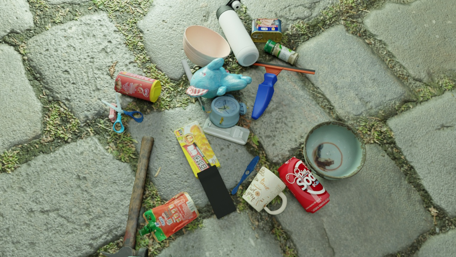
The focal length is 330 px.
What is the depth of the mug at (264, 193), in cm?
86.5
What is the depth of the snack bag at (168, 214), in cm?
83.8
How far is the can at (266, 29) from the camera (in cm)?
105.2
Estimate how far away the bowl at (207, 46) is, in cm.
99.9
